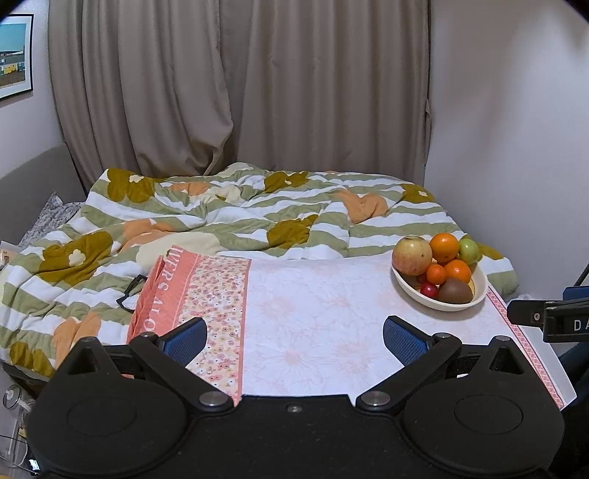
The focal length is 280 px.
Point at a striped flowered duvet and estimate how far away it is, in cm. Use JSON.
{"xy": [239, 217], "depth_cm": 99.3}
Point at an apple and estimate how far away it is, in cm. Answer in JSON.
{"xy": [411, 255], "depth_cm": 41.8}
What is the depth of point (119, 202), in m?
0.975
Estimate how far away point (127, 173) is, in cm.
103.9
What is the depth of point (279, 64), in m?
1.173
